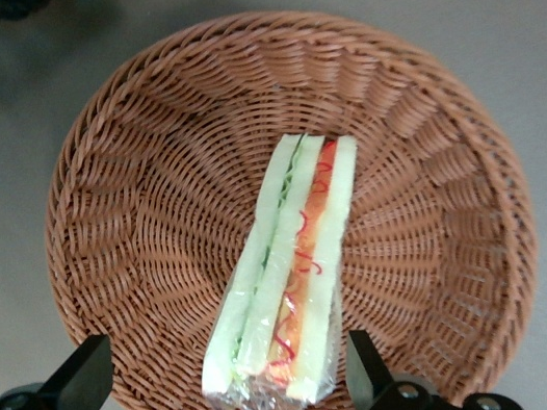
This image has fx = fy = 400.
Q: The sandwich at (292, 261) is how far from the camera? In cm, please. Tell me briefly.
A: The range from the camera to the sandwich at (292, 261) is 19.8 cm.
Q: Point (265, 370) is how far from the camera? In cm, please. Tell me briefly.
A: The range from the camera to point (265, 370) is 17.4 cm.
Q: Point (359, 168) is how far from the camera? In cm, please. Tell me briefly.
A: The range from the camera to point (359, 168) is 25.9 cm.
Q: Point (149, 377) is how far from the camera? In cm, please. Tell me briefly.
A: The range from the camera to point (149, 377) is 29.1 cm.
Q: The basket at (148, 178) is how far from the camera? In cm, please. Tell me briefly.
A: The range from the camera to the basket at (148, 178) is 28.4 cm.
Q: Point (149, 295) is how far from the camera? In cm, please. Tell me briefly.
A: The range from the camera to point (149, 295) is 30.4 cm.
